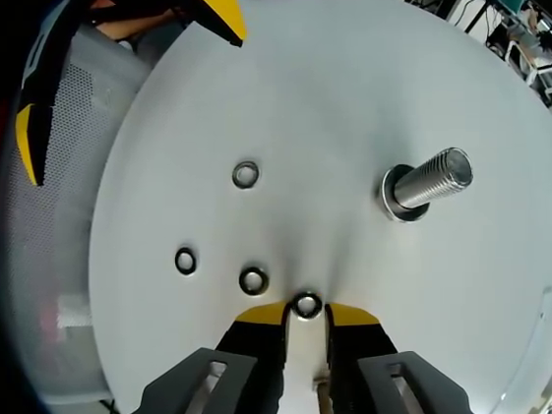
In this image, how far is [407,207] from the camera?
0.10 metres

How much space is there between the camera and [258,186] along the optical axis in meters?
0.14

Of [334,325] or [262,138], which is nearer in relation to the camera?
[334,325]

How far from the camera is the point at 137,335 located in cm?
12.7

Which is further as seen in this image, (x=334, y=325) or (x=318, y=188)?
(x=318, y=188)

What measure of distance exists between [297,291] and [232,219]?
6.1 cm

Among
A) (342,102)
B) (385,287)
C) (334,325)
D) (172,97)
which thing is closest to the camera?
(334,325)

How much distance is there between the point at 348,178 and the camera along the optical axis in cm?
12.9

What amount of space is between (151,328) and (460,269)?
0.823 ft

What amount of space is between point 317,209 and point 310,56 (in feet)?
0.46

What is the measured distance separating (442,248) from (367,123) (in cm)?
10.8

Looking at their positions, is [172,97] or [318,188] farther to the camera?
[172,97]

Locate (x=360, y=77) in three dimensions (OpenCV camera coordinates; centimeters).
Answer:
(6.9, -11.2, 14.2)

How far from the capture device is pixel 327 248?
123 millimetres

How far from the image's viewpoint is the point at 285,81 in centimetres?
14.8

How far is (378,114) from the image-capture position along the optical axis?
13.5 centimetres

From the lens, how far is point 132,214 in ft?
0.47

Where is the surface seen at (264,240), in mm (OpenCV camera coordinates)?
(-7, 21, 128)

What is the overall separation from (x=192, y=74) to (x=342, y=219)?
7.47 inches

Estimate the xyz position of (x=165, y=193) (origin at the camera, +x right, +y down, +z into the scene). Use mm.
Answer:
(-83, -11, 142)

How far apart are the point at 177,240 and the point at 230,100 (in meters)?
0.11

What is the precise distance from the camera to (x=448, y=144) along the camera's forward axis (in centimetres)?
12.5

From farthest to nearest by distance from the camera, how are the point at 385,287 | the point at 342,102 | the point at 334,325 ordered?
the point at 342,102 → the point at 385,287 → the point at 334,325
